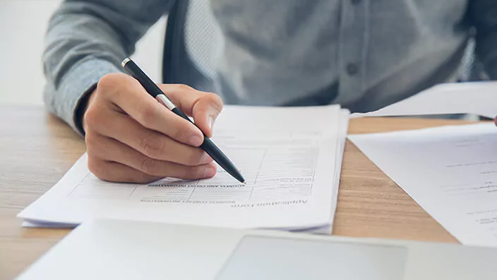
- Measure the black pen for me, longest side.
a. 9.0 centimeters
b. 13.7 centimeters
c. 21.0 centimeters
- b
